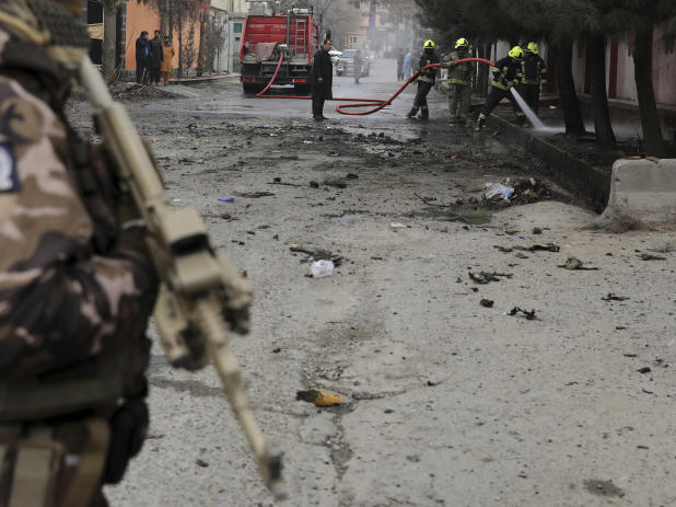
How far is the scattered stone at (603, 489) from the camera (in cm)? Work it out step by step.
Opposite edges: (583, 486), (623, 491)
True size ≈ 13.8 cm
Size in the image = √((623 - 583)² + (491 - 486)²) = 40 px
Focal length ≈ 920 px
Distance from the camera = focal length × true size / size in the image = 920 × 13.8 / 40 = 317.4 cm
